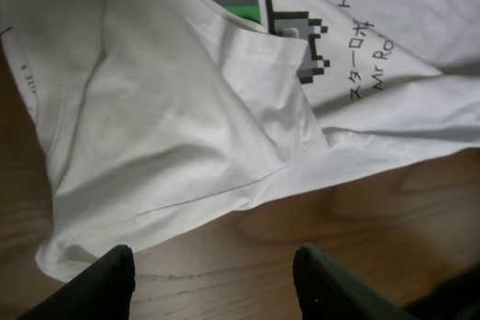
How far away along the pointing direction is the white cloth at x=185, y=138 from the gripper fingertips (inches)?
5.6 in
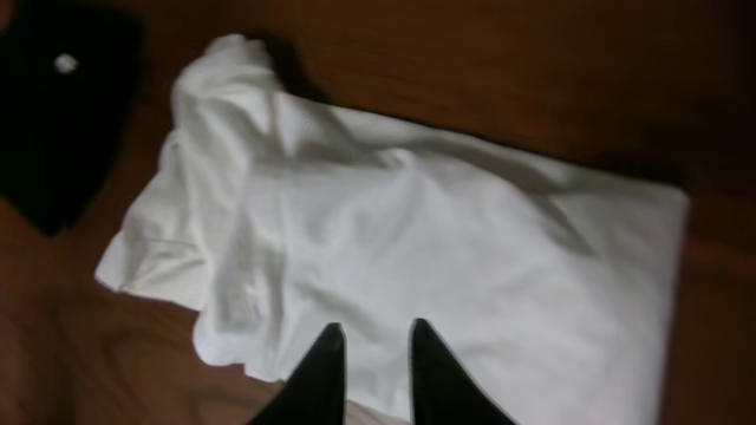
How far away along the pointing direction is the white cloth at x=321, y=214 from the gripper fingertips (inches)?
6.5 in
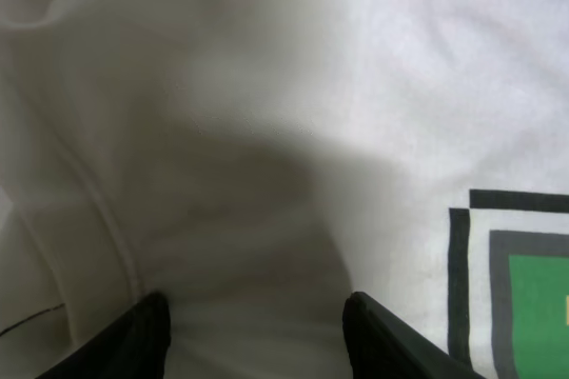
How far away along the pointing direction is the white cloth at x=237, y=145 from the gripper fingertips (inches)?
0.9 in
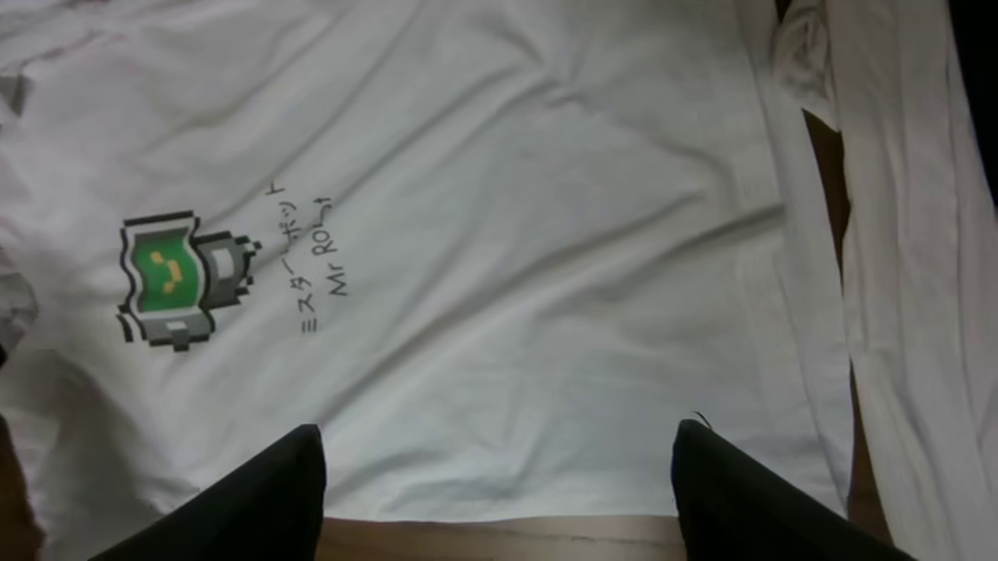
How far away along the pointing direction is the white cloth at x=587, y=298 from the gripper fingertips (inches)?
7.5 in
